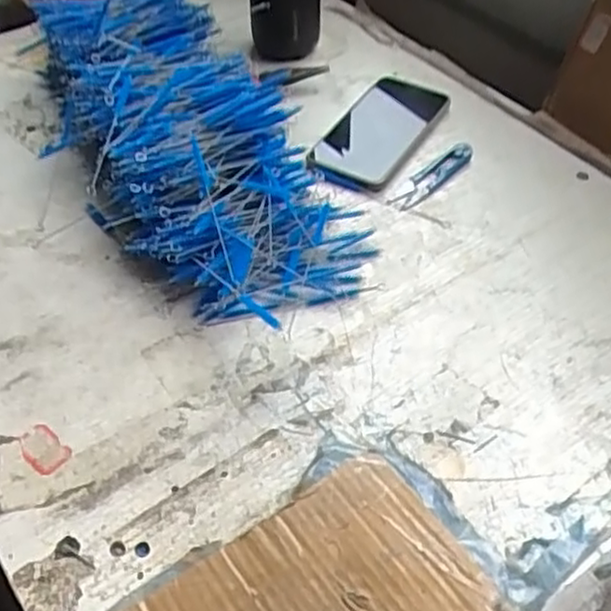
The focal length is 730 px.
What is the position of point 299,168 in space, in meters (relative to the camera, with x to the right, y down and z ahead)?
(-0.005, -0.115, 0.619)

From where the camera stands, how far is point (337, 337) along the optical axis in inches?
20.96

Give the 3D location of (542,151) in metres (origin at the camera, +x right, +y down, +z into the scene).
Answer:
(0.222, -0.144, 0.696)

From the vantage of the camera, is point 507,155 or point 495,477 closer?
point 495,477

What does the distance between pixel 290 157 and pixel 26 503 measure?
0.337 metres

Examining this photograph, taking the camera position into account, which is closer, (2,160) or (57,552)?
(57,552)

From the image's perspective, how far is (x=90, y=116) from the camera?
62.0 cm

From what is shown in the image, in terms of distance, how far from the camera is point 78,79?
637 mm

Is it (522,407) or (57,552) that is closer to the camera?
(57,552)

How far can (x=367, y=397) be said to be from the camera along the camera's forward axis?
50.0 centimetres

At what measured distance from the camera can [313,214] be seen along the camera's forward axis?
1.947ft

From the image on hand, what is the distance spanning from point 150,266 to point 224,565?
24.7 centimetres

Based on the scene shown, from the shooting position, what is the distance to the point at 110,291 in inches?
22.09

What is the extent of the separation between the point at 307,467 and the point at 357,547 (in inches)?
2.40

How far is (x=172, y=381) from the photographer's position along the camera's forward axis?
504mm

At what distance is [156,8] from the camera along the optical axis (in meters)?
0.733

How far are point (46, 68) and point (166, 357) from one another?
0.392m

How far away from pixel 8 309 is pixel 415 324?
0.306 meters

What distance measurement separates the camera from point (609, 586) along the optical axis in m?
0.402

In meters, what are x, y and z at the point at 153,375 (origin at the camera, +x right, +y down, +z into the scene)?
(-0.106, 0.048, 0.507)

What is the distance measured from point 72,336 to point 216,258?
119 millimetres

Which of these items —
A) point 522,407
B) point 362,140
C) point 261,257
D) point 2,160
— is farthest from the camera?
point 362,140

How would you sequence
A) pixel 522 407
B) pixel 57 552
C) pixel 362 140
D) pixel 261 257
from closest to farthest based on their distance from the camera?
pixel 57 552, pixel 522 407, pixel 261 257, pixel 362 140
